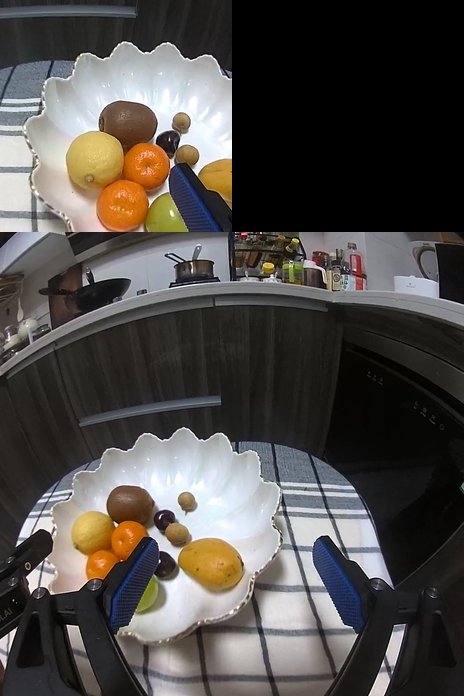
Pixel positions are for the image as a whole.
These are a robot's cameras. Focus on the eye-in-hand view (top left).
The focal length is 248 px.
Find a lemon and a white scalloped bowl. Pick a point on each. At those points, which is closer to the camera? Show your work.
Lemon: at (94, 159), depth ≈ 20.4 cm
White scalloped bowl: at (163, 74), depth ≈ 32.3 cm
Depths: 20.4 < 32.3
Closer to the camera: lemon
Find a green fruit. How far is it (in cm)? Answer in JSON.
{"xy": [165, 219], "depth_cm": 17.4}
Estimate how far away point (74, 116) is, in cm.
28.6
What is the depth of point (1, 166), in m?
0.265
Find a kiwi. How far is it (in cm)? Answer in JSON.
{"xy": [127, 119], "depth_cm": 24.5}
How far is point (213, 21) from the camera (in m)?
0.725
